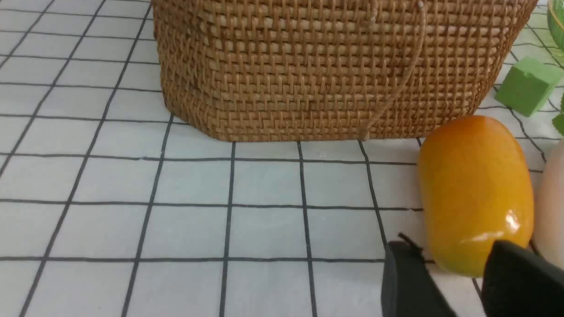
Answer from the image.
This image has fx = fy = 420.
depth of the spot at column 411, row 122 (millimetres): 323
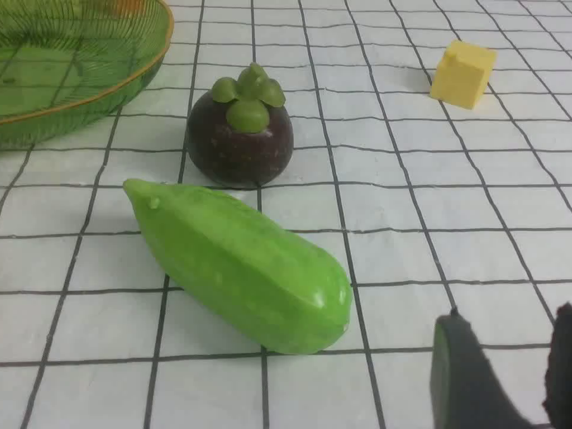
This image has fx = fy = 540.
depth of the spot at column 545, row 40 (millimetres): 519
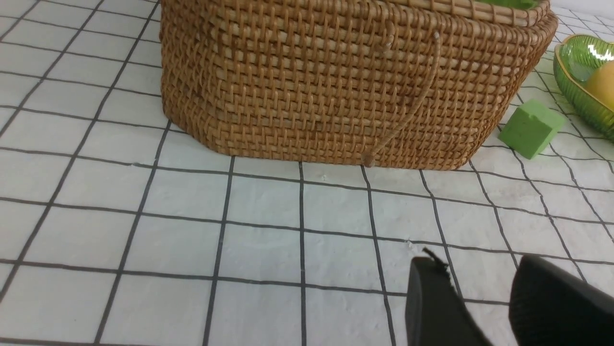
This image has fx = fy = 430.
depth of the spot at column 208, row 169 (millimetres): 295
